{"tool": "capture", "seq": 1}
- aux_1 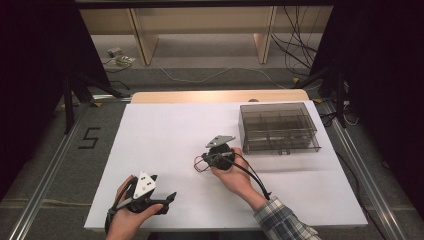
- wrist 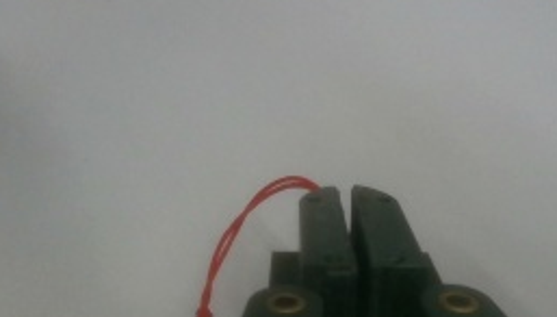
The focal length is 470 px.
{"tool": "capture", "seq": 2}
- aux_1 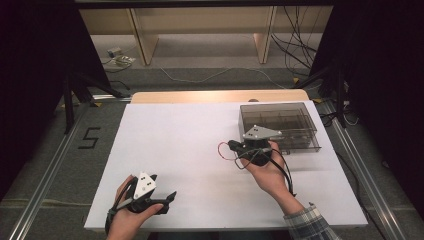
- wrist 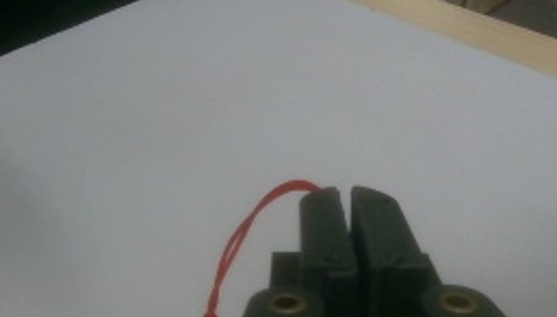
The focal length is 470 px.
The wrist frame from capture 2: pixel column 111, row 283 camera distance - 25.2 cm.
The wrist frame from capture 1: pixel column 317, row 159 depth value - 17.7 cm.
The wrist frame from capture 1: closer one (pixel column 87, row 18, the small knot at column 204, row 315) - The small knot at column 204, row 315.
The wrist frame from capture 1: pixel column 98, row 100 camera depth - 20.3 cm.
